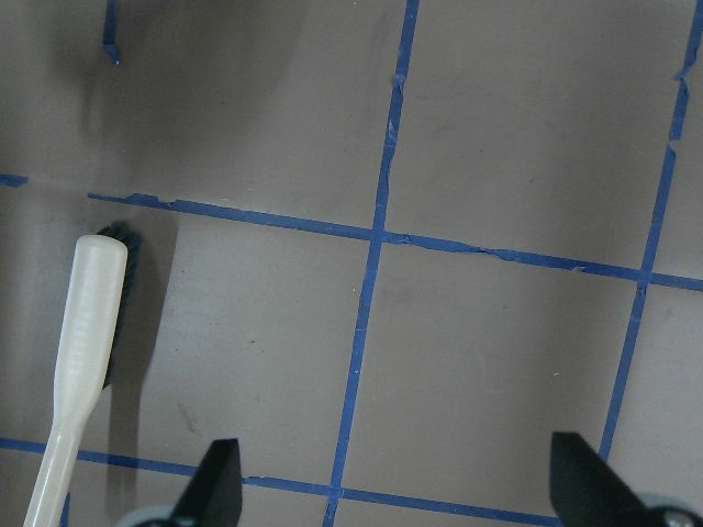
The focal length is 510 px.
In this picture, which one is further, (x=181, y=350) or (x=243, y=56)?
(x=181, y=350)

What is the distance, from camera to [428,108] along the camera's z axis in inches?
16.92

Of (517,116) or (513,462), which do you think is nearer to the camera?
(517,116)

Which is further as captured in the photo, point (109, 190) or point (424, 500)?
point (424, 500)

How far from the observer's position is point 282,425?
0.463m

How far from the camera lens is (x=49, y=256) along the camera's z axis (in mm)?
444

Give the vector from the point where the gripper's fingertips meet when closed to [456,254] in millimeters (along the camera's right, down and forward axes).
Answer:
(78, -66, 285)

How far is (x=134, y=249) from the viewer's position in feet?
1.455

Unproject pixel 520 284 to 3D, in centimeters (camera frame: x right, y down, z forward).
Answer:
(14.6, 1.9, 44.8)

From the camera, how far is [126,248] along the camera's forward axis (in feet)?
1.454

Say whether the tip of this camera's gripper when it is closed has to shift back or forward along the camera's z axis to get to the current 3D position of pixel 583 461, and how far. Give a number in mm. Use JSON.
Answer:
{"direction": "back", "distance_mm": 34}

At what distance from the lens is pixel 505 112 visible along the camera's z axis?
16.94 inches

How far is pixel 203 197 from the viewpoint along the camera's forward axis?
438 millimetres

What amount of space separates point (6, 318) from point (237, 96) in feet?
0.934

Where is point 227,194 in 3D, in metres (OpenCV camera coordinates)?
(-0.108, -0.059, 0.438)

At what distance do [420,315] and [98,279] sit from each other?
0.866ft

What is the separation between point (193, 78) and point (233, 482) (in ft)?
1.226

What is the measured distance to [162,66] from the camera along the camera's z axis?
425 millimetres

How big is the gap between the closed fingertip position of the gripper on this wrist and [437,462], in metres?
0.339

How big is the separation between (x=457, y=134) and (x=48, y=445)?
1.362 feet

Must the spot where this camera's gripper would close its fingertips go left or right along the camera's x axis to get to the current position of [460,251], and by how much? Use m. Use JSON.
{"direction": "right", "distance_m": 0.081}

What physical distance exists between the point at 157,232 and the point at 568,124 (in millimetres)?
363

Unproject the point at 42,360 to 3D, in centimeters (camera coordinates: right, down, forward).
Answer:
(-27.9, 8.7, 45.6)

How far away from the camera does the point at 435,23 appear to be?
0.421 meters

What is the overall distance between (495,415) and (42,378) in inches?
16.15
